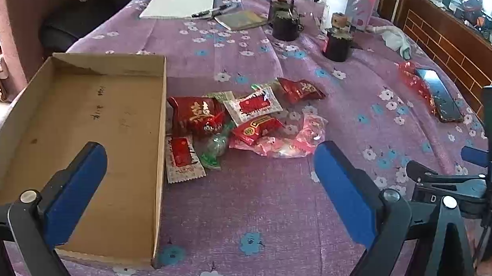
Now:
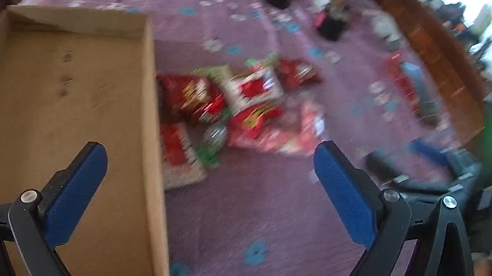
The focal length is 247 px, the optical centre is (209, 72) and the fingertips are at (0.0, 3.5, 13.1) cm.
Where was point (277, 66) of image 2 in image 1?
[279, 86]
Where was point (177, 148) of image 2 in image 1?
[182, 154]
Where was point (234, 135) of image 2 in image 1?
[233, 142]
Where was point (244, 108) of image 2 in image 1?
[244, 121]
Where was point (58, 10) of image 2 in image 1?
[92, 57]
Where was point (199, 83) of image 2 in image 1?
[203, 103]
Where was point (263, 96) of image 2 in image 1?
[262, 110]
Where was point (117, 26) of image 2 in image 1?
[141, 68]
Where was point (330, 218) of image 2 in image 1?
[328, 215]
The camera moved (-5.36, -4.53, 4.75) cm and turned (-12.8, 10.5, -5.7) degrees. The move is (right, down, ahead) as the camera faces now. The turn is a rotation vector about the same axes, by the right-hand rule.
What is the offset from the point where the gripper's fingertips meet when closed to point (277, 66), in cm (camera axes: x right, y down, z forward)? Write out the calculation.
Match in image 1: (279, 86)
Lens distortion: small
Corrected for the turn = (279, 86) rotated by (12.8, -10.5, 5.7) degrees = (233, 35)
Disparity in x = 233 - 277 = -44 px
Pixels from centre = 233 - 209 = 24 px
Depth = (focal length * move right - pixels from centre * move ahead) / disparity = (247 * (-5.36) - 24 * 4.75) / (-44) = (-1323.92 - 114) / (-44) = -1437.92 / (-44) = 32.7 cm
Right of the camera ≈ 9.3 cm
Down from the camera ≈ -0.8 cm
From the fingertips = (right, down, depth) - fingertips = (9.3, -0.8, 32.7) - (0.0, 3.5, 13.1) = (9.3, -4.3, 19.6) cm
Is that point where the fingertips would close? no
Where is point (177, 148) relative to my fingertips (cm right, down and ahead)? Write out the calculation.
Match in image 1: (182, 154)
Lens distortion: small
Corrected for the turn = (182, 154) rotated by (12.8, -10.5, 5.7) degrees = (132, 93)
Disparity in y = 93 - 148 = -55 px
Pixels from centre = 93 - 72 = 21 px
Depth = (focal length * move down - pixels from centre * move ahead) / disparity = (247 * (-4.53) - 21 * 4.75) / (-55) = (-1118.91 - 99.75) / (-55) = -1218.66 / (-55) = 22.2 cm
Right of the camera ≈ -3.0 cm
Down from the camera ≈ 7.2 cm
From the fingertips = (right, down, depth) - fingertips = (-3.0, 7.2, 22.2) - (0.0, 3.5, 13.1) = (-3.0, 3.7, 9.1) cm
Is that point where the fingertips would close? no
